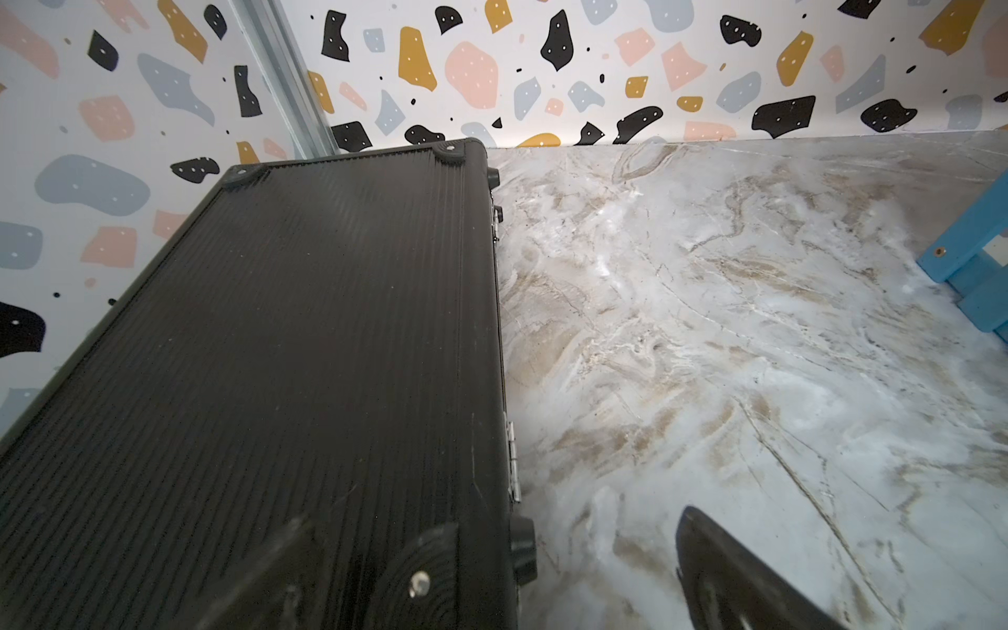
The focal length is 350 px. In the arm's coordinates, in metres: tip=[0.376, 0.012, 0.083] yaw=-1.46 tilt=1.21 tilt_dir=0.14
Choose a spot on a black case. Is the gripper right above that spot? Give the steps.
Black case: at (256, 466)
Spot straight below the gripper: (500, 537)
Offset right in the image ≈ -0.083 m
Offset up in the image ≈ 0.021 m
Image right, in the arm's axes = (cos(yaw), sin(yaw)) = (cos(-1.46), sin(-1.46)) = (0.111, -0.994)
Image up, in the arm's axes = (-sin(yaw), cos(yaw)) = (0.994, 0.111)
Move = offset right × image right + offset up × image up = -0.083 × (0.111, -0.994) + 0.021 × (0.994, 0.111) = (0.012, 0.085) m
Goal = tip + move = (0.376, 0.012) + (0.012, 0.085) = (0.388, 0.097) m
Distance to move = √(0.012² + 0.085²) = 0.086 m
Lined up (within 0.02 m)? 0.086 ≥ 0.02, so no
